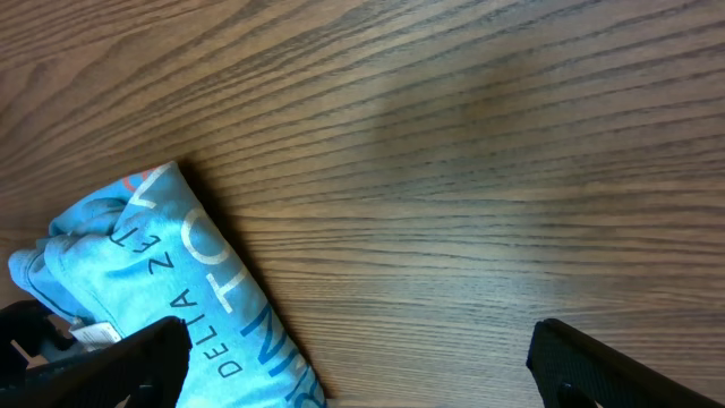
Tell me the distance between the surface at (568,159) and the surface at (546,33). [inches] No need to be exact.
The distance is about 2 inches.
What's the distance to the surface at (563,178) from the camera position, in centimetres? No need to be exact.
18 centimetres.
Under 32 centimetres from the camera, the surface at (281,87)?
yes
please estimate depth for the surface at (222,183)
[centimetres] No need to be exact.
About 25 centimetres from the camera.
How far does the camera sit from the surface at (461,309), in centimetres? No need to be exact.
It's roughly 23 centimetres from the lens.
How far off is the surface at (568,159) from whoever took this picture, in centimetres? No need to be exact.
It's roughly 18 centimetres from the lens.
